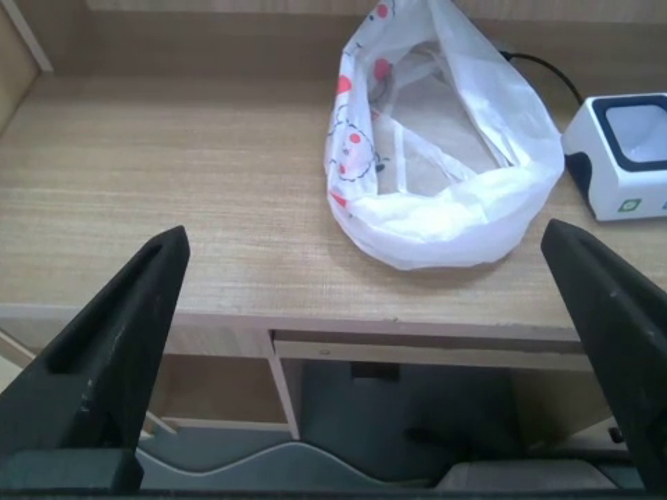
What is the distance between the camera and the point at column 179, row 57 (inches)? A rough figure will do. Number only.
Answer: 23
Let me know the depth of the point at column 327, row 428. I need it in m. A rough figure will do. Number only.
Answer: 1.00
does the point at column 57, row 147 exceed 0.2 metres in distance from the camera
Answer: Yes
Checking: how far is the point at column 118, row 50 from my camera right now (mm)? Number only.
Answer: 591
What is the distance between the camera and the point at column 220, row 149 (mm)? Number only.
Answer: 496
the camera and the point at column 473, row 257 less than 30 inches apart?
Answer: Yes
